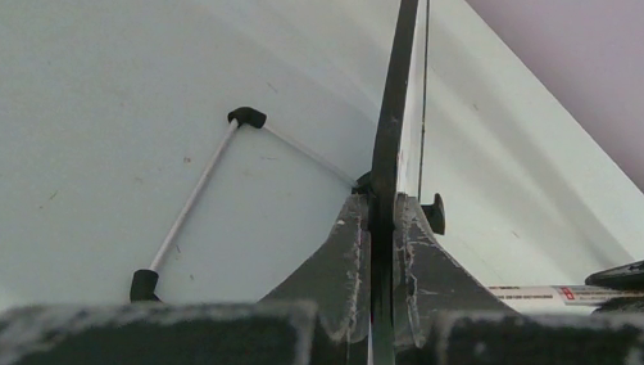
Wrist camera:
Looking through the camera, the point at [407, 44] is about 16.4 cm away.
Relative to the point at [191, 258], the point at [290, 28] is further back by 16.8 cm.
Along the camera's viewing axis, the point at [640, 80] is 74.3 cm out.
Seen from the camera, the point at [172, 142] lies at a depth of 33.5 cm.
